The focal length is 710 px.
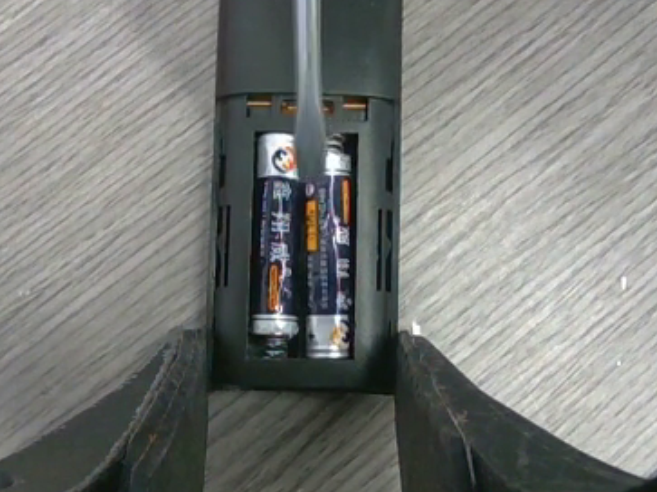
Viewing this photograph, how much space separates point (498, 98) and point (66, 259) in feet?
0.34

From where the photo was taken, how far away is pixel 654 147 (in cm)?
16.9

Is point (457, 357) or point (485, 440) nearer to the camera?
point (485, 440)

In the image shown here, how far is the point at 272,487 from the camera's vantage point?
2.83 inches

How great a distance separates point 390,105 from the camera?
15.1 cm

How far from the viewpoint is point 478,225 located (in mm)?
162

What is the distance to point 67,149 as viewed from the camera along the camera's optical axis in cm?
15.6

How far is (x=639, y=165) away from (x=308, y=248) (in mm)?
83

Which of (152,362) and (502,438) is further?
(152,362)

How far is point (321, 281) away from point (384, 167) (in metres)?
0.03

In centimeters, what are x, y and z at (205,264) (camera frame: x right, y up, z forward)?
(-2.7, -0.4, 15.6)

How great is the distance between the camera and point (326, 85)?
0.482 feet

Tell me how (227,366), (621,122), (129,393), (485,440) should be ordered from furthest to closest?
(621,122) → (227,366) → (129,393) → (485,440)

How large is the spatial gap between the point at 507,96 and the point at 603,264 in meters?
0.04

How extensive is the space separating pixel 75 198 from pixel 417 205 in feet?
0.25

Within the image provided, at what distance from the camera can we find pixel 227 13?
15.0cm

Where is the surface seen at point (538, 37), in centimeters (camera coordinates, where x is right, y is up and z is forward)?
(5.0, 5.0, 17.0)

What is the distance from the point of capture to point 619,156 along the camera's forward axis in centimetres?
16.8

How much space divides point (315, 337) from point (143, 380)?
40 millimetres

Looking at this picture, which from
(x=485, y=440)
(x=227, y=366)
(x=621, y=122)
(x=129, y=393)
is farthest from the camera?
(x=621, y=122)

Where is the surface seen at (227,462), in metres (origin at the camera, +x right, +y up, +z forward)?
(-0.012, -0.025, 0.081)

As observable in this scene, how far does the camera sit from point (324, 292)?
143 millimetres
